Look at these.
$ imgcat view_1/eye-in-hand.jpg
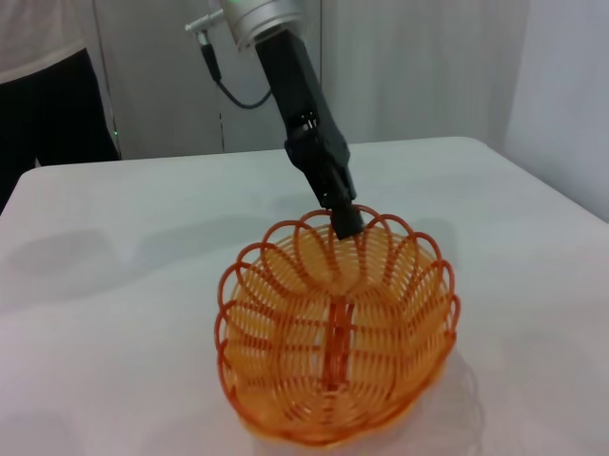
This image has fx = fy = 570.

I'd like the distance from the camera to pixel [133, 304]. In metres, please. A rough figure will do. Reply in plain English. Close to 0.46 meters.
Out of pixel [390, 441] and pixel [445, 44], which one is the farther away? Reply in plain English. Pixel [445, 44], I'd say.
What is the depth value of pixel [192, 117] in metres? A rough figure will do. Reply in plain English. It's roughly 1.74 meters from the lens.
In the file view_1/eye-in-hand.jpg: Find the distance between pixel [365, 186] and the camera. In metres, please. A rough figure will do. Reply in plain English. About 0.68 meters from the camera.
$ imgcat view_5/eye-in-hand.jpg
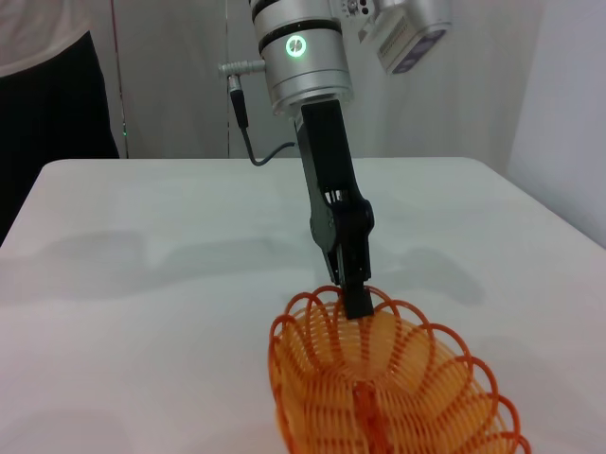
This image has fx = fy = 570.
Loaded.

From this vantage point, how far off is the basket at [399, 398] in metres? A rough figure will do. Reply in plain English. About 0.35 meters from the camera.
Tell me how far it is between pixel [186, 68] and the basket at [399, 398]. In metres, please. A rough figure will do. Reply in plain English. I'd say 1.49 meters.
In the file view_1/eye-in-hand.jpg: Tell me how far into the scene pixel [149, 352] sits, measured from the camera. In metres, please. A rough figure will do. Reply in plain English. It's 0.41 meters away.
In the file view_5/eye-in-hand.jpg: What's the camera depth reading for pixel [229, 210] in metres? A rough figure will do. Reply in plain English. 0.63 meters from the camera.
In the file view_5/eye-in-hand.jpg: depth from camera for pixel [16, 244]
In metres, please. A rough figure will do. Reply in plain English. That's 0.53 meters.
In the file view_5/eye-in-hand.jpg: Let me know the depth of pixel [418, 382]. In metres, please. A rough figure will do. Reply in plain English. Estimated at 0.35 meters.
